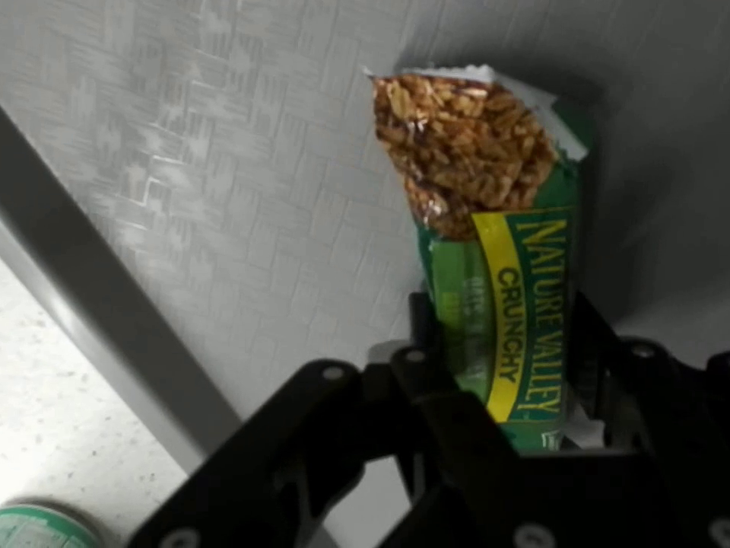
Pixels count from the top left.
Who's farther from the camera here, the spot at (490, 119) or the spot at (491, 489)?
The spot at (490, 119)
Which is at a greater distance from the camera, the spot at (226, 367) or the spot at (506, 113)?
The spot at (226, 367)
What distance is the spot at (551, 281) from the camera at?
~13.7 cm
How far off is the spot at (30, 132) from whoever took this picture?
~16.1 cm
